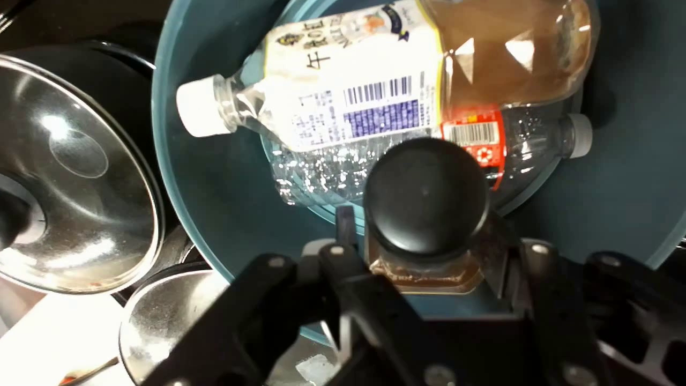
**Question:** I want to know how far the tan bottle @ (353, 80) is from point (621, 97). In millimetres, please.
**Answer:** about 170 mm

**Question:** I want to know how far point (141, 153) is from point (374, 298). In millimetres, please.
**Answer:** about 227 mm

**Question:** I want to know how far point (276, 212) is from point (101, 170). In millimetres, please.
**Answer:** about 119 mm

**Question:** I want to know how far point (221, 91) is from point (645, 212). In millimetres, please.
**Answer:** about 250 mm

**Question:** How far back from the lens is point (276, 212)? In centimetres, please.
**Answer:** about 30.3 cm

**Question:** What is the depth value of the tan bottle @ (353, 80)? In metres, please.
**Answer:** about 0.193 m

